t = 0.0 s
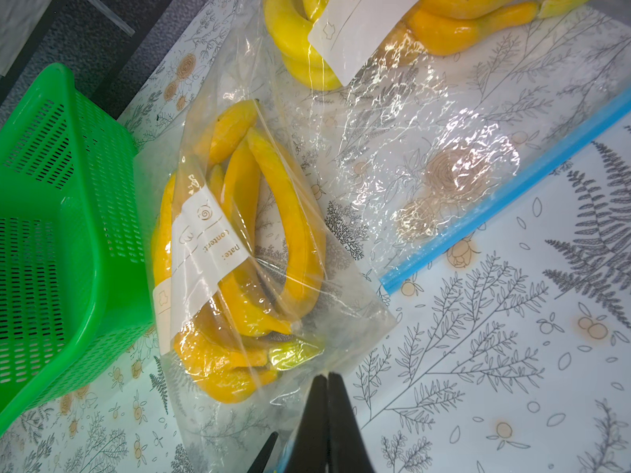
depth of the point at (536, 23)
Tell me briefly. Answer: Estimated at 7.8 inches.
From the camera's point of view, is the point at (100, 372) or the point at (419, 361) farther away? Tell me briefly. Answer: I think the point at (100, 372).
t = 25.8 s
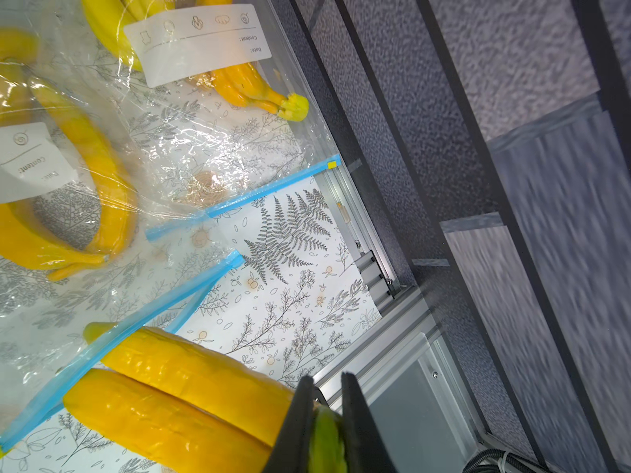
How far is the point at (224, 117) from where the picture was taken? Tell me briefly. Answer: 13.7 inches from the camera.
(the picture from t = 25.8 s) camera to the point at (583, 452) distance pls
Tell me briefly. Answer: 12.0 inches.
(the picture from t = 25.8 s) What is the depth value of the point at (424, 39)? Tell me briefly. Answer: Looks like 9.9 inches.
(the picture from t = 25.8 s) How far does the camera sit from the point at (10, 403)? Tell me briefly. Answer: Its depth is about 10.1 inches.
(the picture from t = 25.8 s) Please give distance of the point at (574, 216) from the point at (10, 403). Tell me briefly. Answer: Roughly 20.6 inches.
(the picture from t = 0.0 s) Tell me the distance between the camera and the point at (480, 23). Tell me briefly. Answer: Close to 7.8 inches.
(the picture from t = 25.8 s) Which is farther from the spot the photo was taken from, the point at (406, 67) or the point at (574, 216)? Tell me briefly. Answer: The point at (406, 67) is further away.
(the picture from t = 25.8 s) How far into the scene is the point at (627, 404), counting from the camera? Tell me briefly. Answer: It's about 9.3 inches away.
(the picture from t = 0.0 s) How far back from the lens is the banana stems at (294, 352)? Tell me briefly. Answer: It's about 8.0 inches away.
